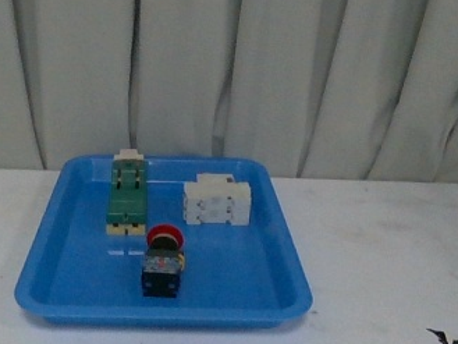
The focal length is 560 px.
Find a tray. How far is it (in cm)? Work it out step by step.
Position in the image: (61, 286)
Opposite edges: (35, 239), (294, 245)
Span in the image = sqrt((294 - 35)^2 + (245 - 239)^2) = 259 px
True span ≈ 25.9 cm
Distance from the camera = focal length * true span / span in the image = 560 * 25.9 / 259 = 56.0 cm
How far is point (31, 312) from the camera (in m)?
0.467
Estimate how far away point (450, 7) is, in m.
0.600
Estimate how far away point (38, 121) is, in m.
0.725
